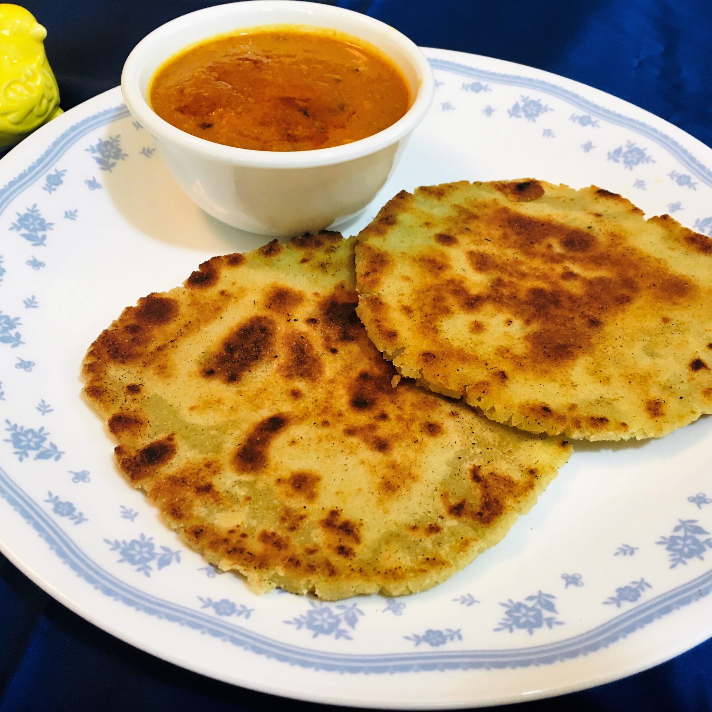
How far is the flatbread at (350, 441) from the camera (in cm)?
21.4
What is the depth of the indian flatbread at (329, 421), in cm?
21.4
